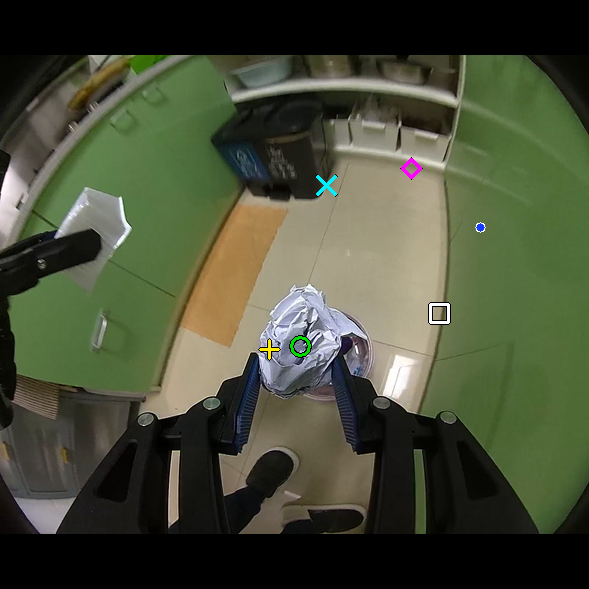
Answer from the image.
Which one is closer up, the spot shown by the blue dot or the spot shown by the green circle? the spot shown by the green circle
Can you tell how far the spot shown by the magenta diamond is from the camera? about 0.78 m
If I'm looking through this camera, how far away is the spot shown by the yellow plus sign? about 0.11 m
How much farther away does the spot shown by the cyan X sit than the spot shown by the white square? about 0.26 m
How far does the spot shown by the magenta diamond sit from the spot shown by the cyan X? about 0.40 m
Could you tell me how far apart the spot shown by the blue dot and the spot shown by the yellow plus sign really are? about 0.55 m
